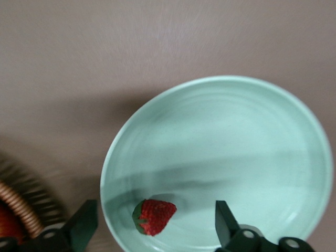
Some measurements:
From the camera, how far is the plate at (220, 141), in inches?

It's roughly 7.3 inches from the lens.

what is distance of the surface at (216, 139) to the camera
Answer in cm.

I'd say 18.4 centimeters.

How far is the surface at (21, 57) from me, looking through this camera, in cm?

About 16.3 centimeters.

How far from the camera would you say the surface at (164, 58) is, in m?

It's roughly 0.169 meters from the lens.

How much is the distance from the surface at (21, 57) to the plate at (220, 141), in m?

Looks like 0.182 meters.

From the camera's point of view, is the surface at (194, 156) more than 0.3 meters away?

No.

